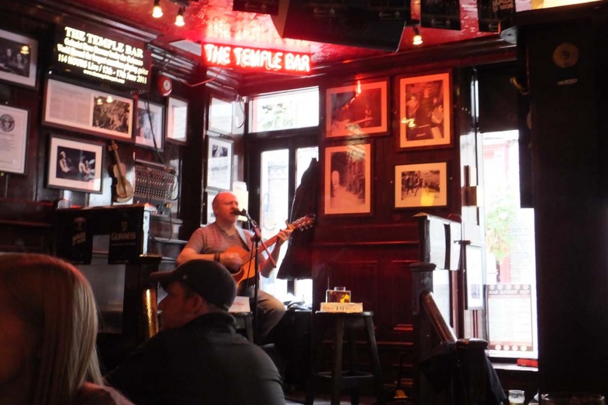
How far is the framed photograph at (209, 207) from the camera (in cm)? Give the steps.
Opposite edges: (211, 190), (211, 223)
Physical size ≈ 36.3 cm
Apparent size = 223 - 190 = 33 px
Focal length ≈ 670 px
Depth = focal length × physical size / apparent size = 670 × 36.3 / 33 = 737.0 cm
